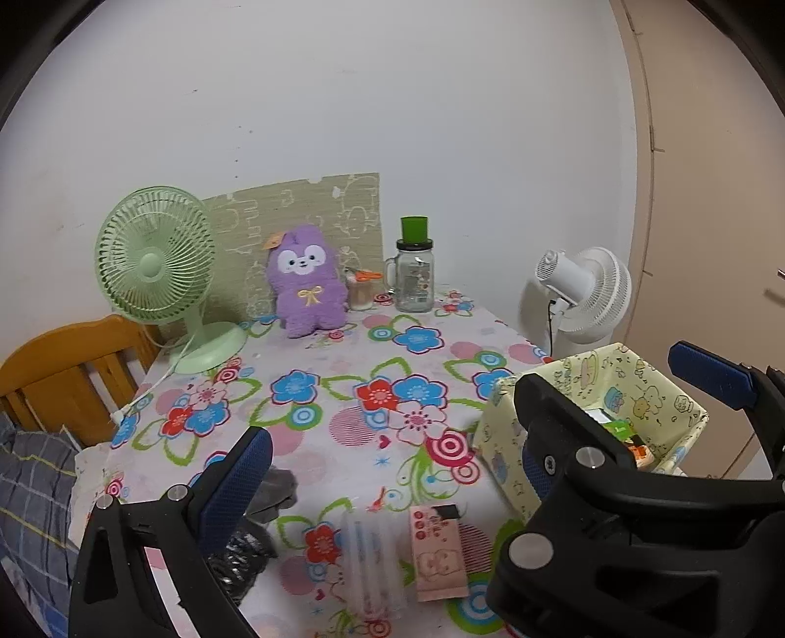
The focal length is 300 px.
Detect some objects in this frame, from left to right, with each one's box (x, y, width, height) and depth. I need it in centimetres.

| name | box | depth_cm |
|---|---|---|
| green fan | [95, 186, 152, 188] | 30.5 |
| gray cloth | [244, 466, 53, 60] | 23.5 |
| purple plush toy | [267, 225, 81, 113] | 52.3 |
| clear plastic package | [341, 509, 66, 111] | 19.2 |
| small jar | [345, 269, 37, 42] | 59.5 |
| glass mason jar | [384, 239, 50, 74] | 57.1 |
| pink box | [409, 504, 60, 98] | 19.2 |
| white fan | [535, 247, 97, 111] | 68.1 |

